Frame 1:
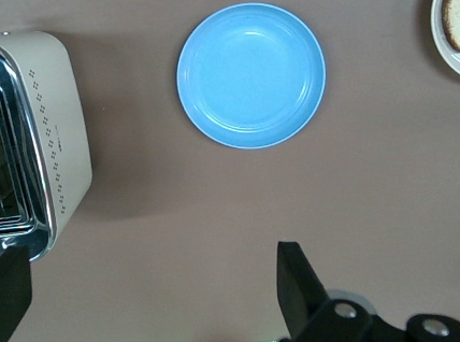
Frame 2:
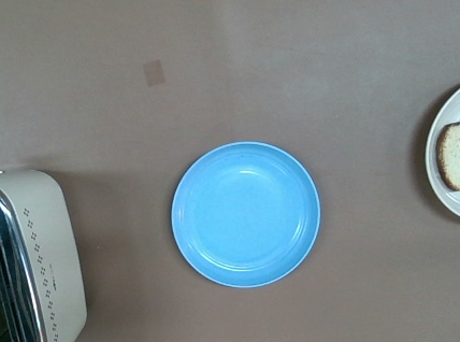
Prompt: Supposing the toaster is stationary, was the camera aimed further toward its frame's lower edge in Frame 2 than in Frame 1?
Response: no

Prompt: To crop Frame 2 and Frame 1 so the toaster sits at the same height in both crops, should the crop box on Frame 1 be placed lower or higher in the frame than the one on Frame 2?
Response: higher

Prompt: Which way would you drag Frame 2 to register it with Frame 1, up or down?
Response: up

